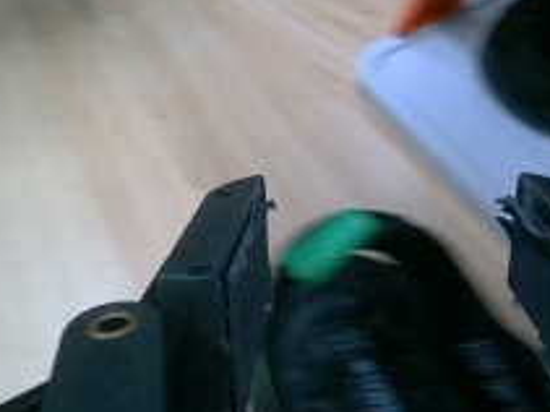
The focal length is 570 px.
**Question:** What's the depth to point [337, 61]? Measure in millimetres. No need to be exact.
**Answer:** 285

**Question:** How far does point [436, 165] lie from the point of view of this shot? Measure in millimetres. No need to be exact.
**Answer:** 233

**Question:** Depth estimate for point [188, 108], please. Measure in millimetres. No need to be exact.
**Answer:** 284

**Question:** I want the one farther from the camera, point [175, 121] or point [491, 61].
**Answer:** point [175, 121]

**Question:** Order point [37, 353] and point [314, 129] by distance to the camera: which is closest?
**Answer:** point [37, 353]

